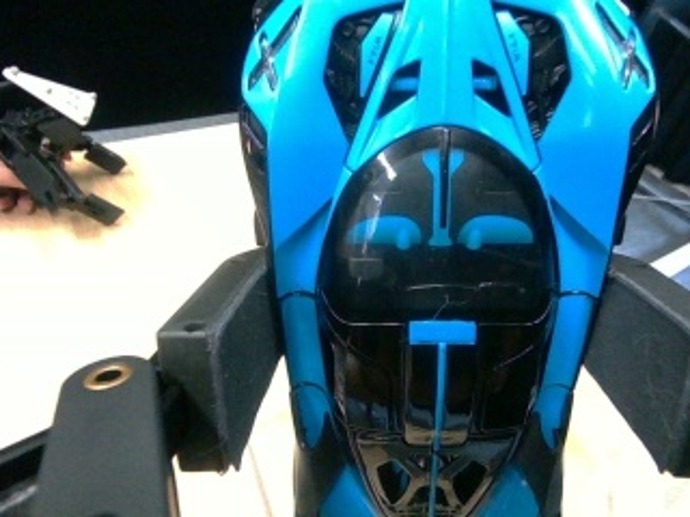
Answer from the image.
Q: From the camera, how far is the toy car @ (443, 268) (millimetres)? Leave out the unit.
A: 74
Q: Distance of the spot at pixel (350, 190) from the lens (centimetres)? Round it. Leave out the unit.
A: 7
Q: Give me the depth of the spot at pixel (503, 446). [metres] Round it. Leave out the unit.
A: 0.08
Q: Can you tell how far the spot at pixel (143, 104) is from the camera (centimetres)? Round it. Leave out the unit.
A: 123
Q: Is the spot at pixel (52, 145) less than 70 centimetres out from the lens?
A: yep
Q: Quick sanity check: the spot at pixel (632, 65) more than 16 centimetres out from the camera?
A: nope
